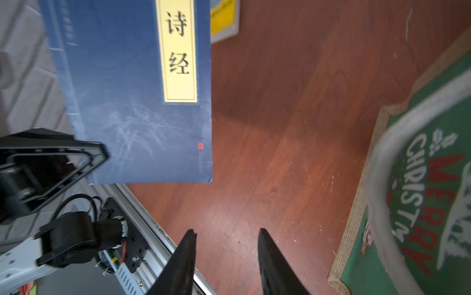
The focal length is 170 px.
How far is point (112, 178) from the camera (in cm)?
17.7
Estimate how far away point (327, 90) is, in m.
0.29
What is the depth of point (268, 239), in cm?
8.3
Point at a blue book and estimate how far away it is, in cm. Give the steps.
Pixel: (131, 50)
Edges: (62, 92), (210, 90)
Size in pixels = sqrt((210 - 62)**2 + (92 - 90)**2) = 148 px
Real size ~ 13.7 cm
Depth = focal length * real size / size in pixels = 170 * 13.7 / 148 = 15.7 cm
